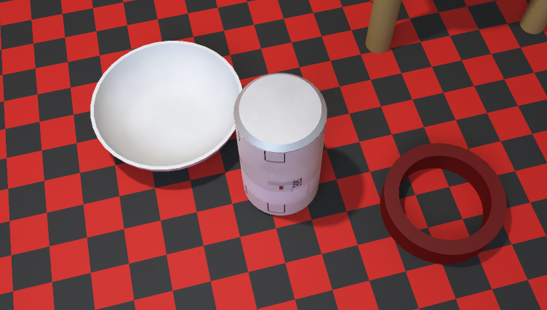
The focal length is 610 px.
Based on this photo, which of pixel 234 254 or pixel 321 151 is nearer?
pixel 321 151

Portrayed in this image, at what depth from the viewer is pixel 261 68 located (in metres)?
0.589

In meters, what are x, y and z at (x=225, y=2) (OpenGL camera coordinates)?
(-0.049, 0.158, -0.628)

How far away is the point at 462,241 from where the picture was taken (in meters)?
0.478

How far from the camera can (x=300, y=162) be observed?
432 mm

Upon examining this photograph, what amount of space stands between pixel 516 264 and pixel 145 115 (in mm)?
348

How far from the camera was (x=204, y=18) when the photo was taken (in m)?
0.619

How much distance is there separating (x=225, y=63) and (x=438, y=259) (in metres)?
0.249

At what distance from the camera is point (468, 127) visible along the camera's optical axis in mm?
555

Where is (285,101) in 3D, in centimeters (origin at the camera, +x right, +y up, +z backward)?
(0.8, 3.8, -42.6)

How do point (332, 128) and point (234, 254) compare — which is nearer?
point (234, 254)

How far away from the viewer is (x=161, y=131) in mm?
553

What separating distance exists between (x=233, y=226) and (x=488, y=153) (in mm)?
237

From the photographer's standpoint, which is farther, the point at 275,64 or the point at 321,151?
the point at 275,64

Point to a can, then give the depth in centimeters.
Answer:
[280,141], 41.1 centimeters

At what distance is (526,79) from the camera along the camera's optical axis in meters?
0.578

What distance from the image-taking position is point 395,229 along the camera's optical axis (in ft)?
1.610

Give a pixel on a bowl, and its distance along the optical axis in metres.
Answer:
[166,105], 0.566 metres

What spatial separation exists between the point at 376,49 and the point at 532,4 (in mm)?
155
